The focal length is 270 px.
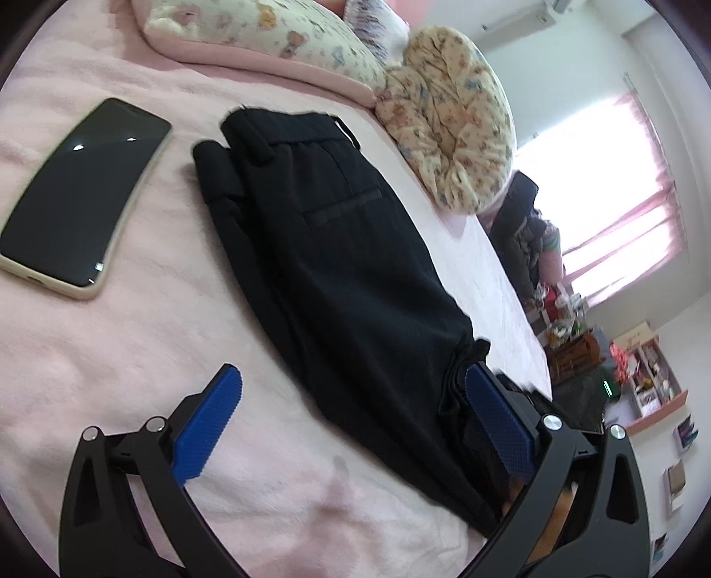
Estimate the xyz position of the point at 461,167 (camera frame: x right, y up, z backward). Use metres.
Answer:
(0.255, 0.295, -0.572)

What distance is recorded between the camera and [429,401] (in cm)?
22.2

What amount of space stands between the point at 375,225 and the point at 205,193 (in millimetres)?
137

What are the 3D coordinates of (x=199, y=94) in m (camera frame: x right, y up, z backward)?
(-0.141, 0.179, -0.170)

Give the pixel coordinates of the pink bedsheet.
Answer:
[111, 356]

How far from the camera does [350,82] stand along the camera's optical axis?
40.4 cm

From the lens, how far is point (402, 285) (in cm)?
23.6

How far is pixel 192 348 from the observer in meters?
0.112

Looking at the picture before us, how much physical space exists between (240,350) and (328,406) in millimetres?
61

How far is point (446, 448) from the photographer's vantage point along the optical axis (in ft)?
0.712

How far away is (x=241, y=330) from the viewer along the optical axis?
13.9 cm

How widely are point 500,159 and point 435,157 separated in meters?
0.164

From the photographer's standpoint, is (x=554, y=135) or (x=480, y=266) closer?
(x=480, y=266)

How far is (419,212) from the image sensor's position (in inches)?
19.68

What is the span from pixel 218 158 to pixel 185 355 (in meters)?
0.116

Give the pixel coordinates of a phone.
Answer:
[85, 196]

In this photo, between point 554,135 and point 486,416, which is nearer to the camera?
point 486,416

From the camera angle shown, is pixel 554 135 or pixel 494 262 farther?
pixel 554 135

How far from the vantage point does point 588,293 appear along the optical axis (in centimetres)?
205.0
